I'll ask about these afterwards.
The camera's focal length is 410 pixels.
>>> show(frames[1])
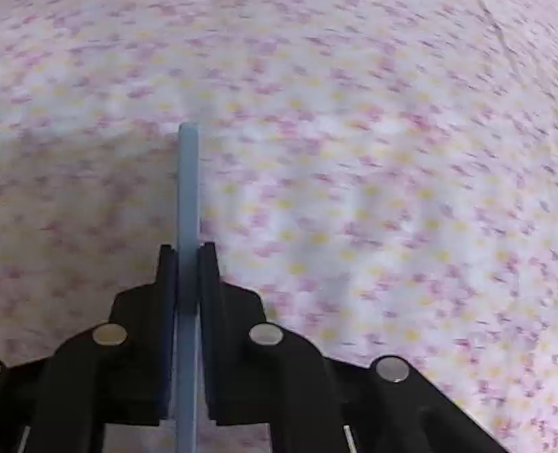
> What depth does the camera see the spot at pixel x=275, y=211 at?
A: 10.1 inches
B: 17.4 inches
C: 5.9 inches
C: 5.9 inches
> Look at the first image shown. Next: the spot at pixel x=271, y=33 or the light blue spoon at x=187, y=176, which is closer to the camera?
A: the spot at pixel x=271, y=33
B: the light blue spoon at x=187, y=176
B: the light blue spoon at x=187, y=176
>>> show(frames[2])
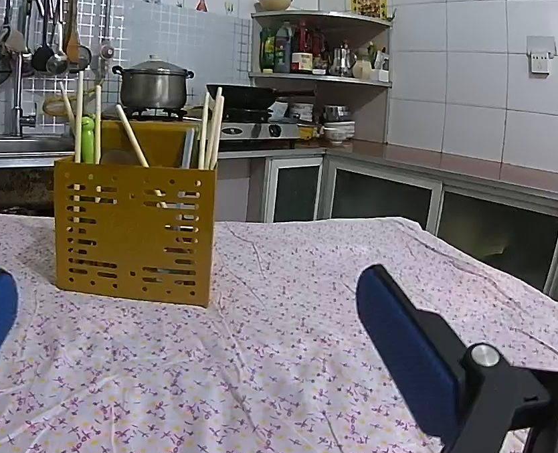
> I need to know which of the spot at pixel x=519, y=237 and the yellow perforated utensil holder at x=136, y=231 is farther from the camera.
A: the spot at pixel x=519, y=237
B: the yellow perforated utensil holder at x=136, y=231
A: the spot at pixel x=519, y=237
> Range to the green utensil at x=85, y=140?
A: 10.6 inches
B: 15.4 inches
B: 15.4 inches
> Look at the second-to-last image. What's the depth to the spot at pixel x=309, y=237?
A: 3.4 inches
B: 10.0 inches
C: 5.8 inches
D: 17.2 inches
C: 5.8 inches
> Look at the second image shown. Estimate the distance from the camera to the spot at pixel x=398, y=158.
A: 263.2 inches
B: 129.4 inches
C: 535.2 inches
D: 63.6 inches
D: 63.6 inches
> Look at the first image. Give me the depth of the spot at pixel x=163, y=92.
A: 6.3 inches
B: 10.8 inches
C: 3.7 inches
A: 6.3 inches
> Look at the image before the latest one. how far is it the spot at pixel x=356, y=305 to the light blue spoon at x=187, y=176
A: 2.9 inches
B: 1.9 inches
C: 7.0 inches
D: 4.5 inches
A: 2.9 inches
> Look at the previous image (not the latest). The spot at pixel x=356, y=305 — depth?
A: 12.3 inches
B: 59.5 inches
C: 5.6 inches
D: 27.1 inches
C: 5.6 inches
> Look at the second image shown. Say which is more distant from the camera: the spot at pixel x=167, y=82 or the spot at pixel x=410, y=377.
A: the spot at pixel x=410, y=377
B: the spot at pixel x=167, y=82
B: the spot at pixel x=167, y=82
